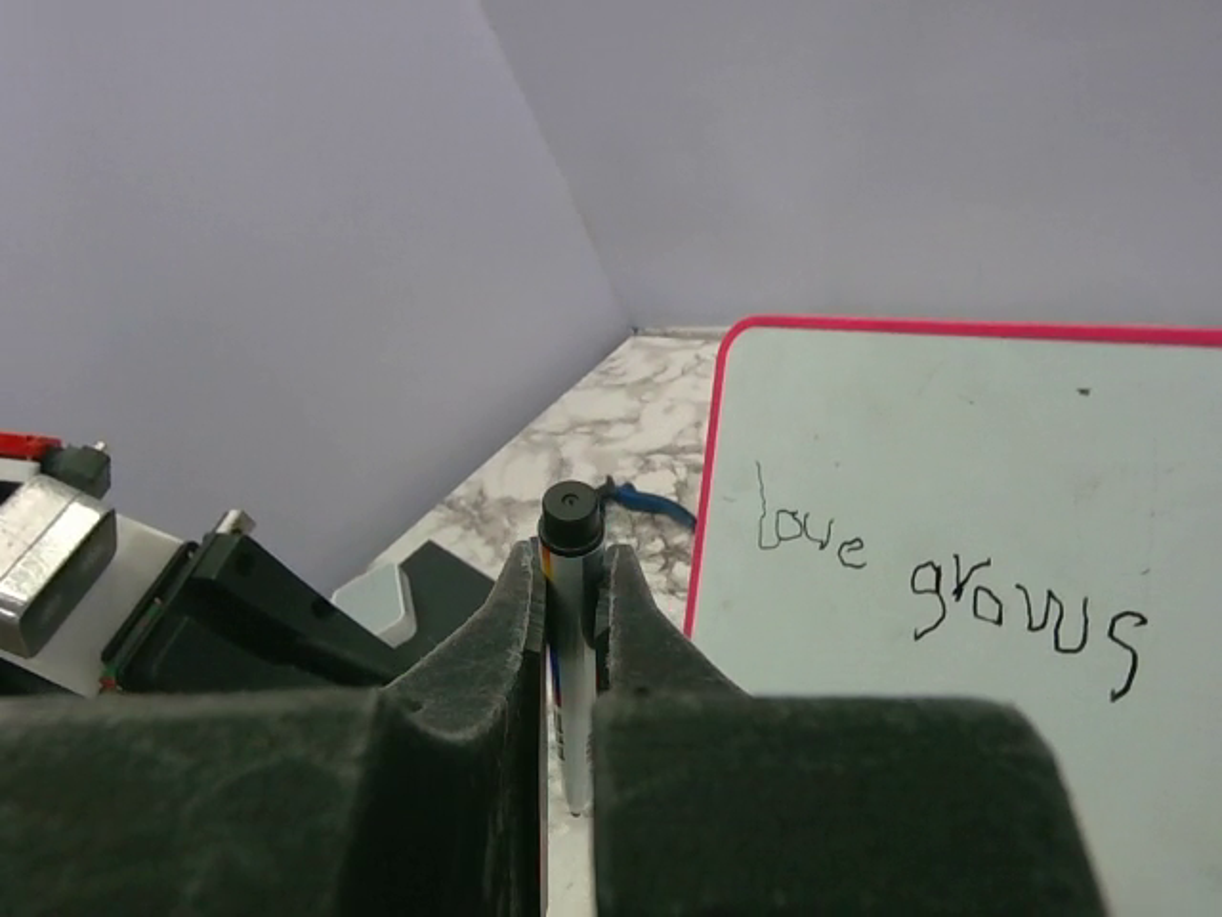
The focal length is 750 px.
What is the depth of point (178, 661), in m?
0.241
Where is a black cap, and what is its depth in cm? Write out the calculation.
Location: (569, 524)
Endpoints: (570, 482), (570, 554)
Apparent size = 554 − 482 = 72 px
True size ≈ 1.1 cm
Distance from the camera = focal length × true size / apparent size = 750 × 1.1 / 72 = 11.5 cm
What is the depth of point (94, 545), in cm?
22.4
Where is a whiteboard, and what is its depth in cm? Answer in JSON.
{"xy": [961, 511], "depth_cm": 31.4}
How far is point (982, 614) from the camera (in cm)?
30.8
